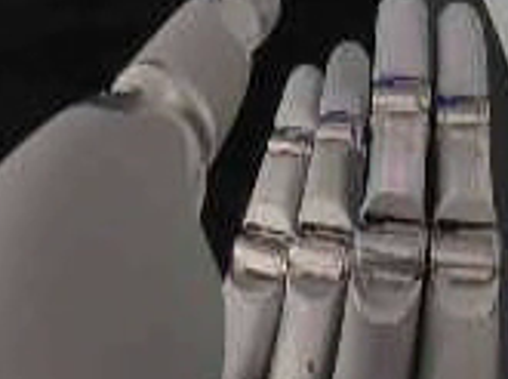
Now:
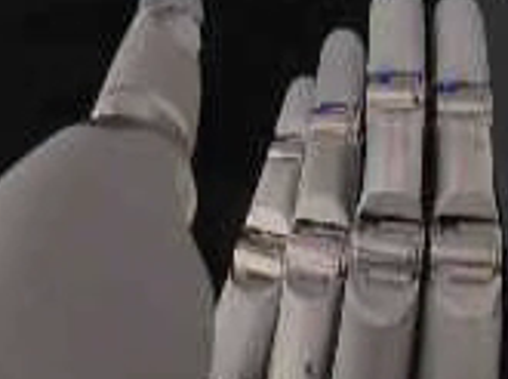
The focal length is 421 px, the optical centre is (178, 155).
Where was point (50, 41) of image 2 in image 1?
[5, 77]
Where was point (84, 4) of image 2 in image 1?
[40, 39]
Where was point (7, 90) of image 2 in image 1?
out of view
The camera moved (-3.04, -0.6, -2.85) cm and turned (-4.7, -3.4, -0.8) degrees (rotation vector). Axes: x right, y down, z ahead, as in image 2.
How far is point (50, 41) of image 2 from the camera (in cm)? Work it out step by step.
Same point in image 1: (5, 77)
Lens distortion: too large to triangulate
Depth ≈ 75.8 cm
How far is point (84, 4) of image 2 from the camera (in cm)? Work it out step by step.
Same point in image 1: (40, 39)
Lens distortion: too large to triangulate
Depth ≈ 74.6 cm
